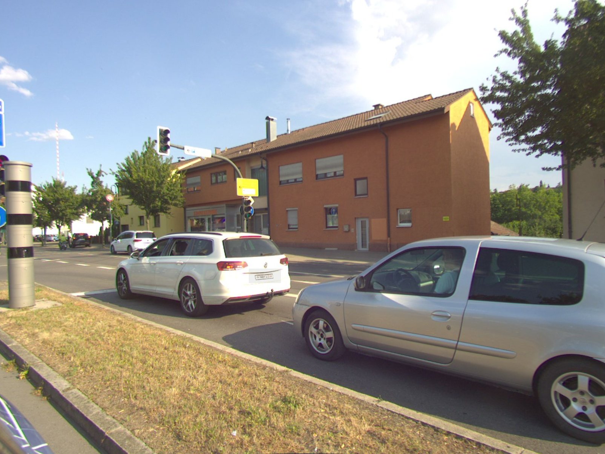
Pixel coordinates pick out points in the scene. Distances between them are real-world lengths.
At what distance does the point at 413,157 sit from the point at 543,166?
8.73 meters

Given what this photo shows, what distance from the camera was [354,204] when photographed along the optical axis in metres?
22.4

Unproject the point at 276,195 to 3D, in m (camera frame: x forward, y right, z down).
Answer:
(27.14, -1.87, -2.21)

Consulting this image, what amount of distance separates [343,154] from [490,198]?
9.22 metres

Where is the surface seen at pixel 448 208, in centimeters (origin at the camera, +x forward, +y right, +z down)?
(1856, 724, -90)

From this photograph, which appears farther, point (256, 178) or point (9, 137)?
point (256, 178)

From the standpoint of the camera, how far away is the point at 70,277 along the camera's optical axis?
13.7 metres

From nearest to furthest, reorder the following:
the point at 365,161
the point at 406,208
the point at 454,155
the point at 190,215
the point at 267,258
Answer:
1. the point at 267,258
2. the point at 454,155
3. the point at 406,208
4. the point at 365,161
5. the point at 190,215

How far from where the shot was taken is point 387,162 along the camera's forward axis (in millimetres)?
20851

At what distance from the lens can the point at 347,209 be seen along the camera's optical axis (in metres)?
22.8

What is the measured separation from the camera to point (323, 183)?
24.1m

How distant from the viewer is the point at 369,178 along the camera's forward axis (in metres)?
21.7

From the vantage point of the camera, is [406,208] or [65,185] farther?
[65,185]

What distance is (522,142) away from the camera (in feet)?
41.8

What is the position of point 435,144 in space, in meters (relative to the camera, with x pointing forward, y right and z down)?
(18.94, 6.72, -4.03)

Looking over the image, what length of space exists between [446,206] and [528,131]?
6.88 meters

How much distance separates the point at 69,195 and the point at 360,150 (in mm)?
40756

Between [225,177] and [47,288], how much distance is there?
2210 cm

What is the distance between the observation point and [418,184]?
772 inches

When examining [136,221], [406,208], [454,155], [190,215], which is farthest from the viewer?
[136,221]

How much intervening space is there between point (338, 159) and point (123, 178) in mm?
19685

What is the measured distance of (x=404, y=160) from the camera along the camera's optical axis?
20165mm

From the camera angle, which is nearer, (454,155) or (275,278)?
(275,278)
